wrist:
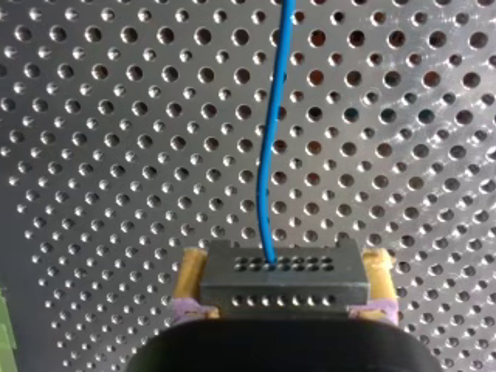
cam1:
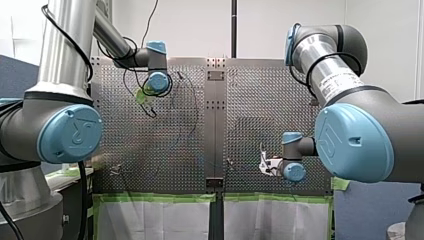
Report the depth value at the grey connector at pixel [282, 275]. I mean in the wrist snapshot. Roughly 11.5 cm from the viewpoint.
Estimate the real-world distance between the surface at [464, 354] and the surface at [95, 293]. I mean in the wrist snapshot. That's roughly 26.6 cm.
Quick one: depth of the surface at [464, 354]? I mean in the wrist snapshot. Roughly 31.9 cm from the viewpoint.
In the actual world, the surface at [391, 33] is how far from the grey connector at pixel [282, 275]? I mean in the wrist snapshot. It's about 16.8 cm.
